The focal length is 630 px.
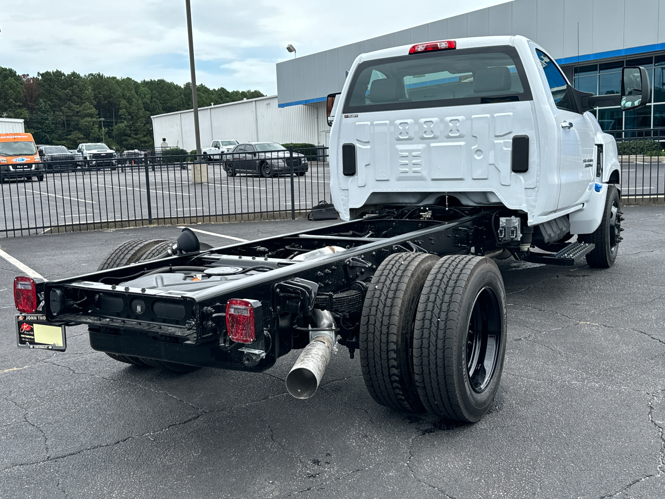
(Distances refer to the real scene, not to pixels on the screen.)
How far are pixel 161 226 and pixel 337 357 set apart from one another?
8761 mm

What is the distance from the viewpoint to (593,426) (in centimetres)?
333

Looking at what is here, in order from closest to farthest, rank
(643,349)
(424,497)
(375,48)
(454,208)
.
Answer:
(424,497) → (643,349) → (454,208) → (375,48)

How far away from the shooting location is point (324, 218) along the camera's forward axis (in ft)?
24.9

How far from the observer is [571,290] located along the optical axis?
6363 millimetres

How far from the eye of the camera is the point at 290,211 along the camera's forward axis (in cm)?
1338

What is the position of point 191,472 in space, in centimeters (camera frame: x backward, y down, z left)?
(-299, 106, 67)

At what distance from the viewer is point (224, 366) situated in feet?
9.83

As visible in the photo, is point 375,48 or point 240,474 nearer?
point 240,474

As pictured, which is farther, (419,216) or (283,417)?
(419,216)

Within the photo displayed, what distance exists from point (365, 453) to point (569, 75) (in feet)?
98.5

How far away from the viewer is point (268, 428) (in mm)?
3443

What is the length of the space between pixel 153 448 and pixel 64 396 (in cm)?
104

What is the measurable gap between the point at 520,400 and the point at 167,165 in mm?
10777

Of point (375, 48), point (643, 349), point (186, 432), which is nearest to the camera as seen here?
point (186, 432)

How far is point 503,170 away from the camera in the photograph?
16.8ft

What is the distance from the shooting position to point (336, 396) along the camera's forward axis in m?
3.87

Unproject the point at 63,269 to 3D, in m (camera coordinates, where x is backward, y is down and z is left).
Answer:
(-8.11, 0.25, 3.48)

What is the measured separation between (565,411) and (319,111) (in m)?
39.5

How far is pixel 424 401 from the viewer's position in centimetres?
325

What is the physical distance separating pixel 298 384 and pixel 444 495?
2.61ft

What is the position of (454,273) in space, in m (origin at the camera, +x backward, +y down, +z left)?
(-3.37, 0.13, -0.66)

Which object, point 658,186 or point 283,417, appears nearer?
point 283,417
